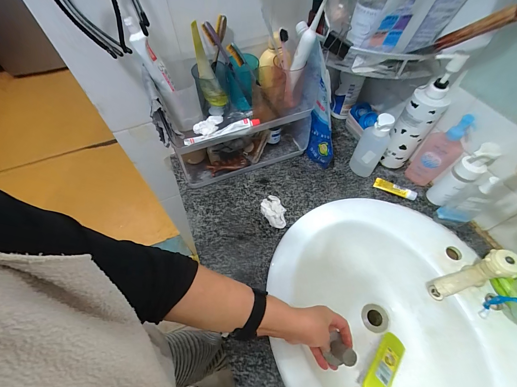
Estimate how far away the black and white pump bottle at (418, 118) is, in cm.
54.4
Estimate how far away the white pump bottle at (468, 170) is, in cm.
51.6
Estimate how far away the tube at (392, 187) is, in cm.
59.8
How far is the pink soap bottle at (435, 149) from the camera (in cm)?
55.2
